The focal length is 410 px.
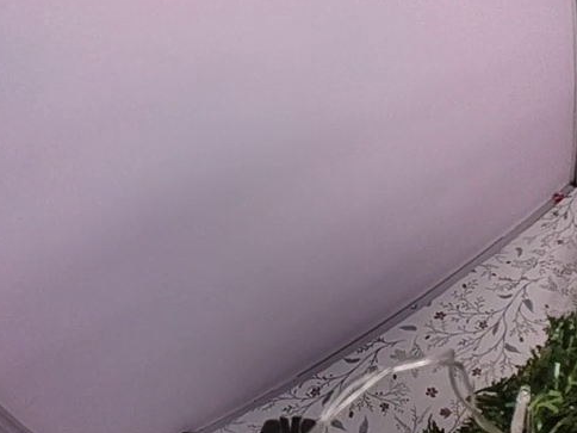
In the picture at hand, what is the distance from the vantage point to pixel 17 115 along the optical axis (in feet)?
1.05

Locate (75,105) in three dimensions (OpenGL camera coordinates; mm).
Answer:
(-203, 107, -344)

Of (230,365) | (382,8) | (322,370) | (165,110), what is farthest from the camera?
(322,370)

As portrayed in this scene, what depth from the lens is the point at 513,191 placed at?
710mm

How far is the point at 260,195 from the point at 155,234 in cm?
12.9

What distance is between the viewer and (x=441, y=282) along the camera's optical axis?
70.0 cm

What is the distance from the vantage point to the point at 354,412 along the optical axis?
52.9 cm

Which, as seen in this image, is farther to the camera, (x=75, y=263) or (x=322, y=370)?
(x=322, y=370)

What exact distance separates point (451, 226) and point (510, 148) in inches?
7.46

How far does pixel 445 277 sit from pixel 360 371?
247mm

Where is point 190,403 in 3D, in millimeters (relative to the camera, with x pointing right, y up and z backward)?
(-148, -281, -555)

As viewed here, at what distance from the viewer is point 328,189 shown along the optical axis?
0.51 m

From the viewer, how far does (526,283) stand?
61.8 centimetres

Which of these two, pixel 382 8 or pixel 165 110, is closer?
pixel 165 110

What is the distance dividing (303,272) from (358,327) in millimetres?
175

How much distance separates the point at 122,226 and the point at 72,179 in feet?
0.25

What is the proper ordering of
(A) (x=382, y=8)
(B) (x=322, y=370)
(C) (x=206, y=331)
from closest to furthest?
(A) (x=382, y=8) → (C) (x=206, y=331) → (B) (x=322, y=370)

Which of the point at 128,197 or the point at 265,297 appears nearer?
the point at 128,197

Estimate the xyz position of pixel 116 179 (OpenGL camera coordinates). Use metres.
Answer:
(-0.176, 0.039, -0.391)

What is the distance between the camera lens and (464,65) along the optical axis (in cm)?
53.4

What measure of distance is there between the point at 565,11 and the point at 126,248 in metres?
0.86

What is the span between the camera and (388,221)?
1.909ft

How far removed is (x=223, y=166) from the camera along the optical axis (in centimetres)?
43.8
